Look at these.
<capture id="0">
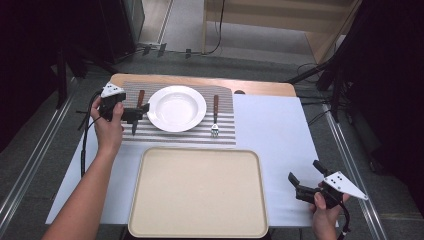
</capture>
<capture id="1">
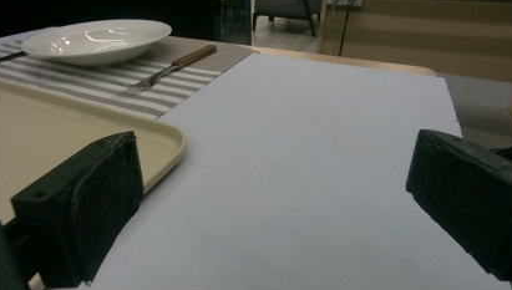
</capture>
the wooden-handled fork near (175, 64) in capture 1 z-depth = 39.5 centimetres
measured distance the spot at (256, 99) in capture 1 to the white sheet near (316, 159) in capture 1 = 12.0 centimetres
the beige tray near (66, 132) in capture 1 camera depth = 25.6 centimetres
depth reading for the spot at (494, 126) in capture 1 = 161.5 centimetres
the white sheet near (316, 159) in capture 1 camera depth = 22.8 centimetres
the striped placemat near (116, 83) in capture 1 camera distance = 35.6 centimetres
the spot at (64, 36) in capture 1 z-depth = 45.1 centimetres
